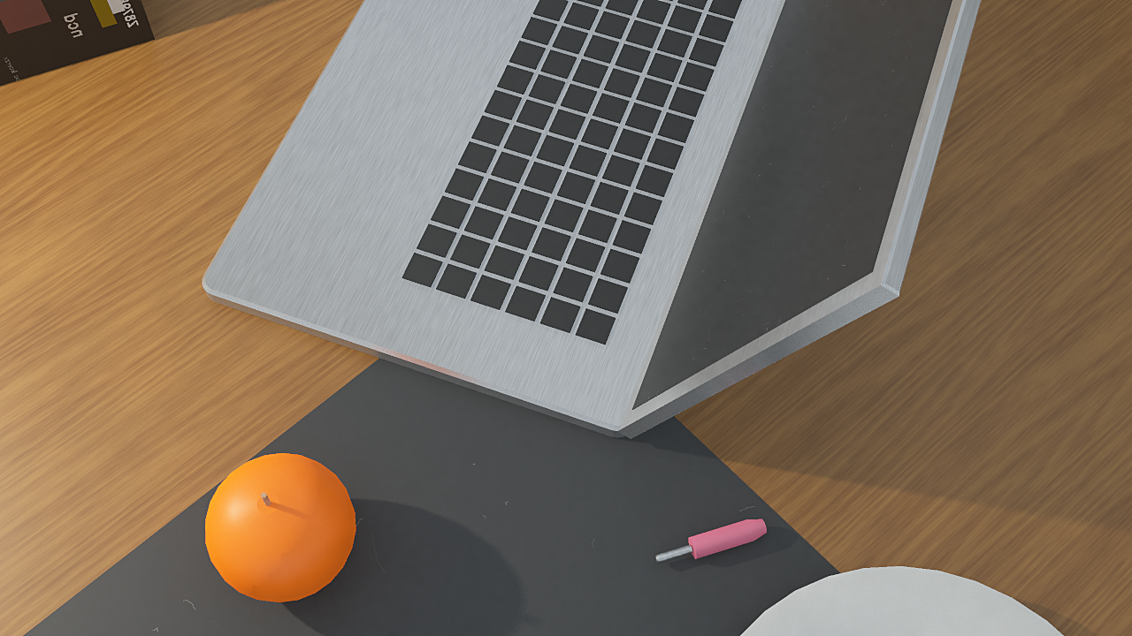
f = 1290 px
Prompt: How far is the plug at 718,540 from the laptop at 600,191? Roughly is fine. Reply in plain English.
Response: A string stretched from the plug at 718,540 to the laptop at 600,191 would measure 0.20 m.

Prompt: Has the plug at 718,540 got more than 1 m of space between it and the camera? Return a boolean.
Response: false

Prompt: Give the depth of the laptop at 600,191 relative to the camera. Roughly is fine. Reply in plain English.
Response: Along the camera's viewing axis, the laptop at 600,191 is 0.69 m out.

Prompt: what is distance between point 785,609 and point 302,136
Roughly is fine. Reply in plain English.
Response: The estimated distance from point 302,136 to point 785,609 is 0.36 m.

